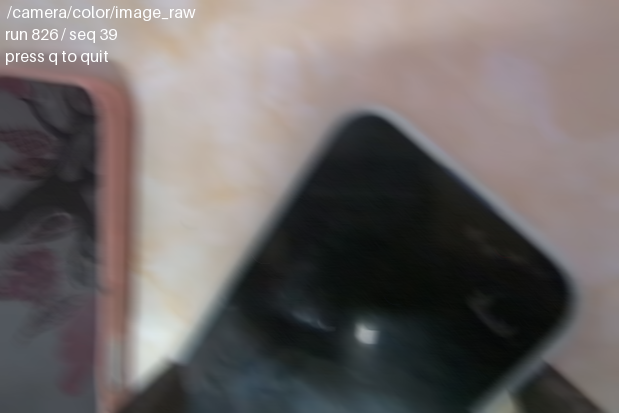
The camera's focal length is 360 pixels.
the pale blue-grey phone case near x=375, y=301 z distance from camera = 98 millimetres
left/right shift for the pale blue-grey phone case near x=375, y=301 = 8 millimetres to the right
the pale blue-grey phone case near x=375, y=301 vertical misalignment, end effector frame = 14 millimetres up
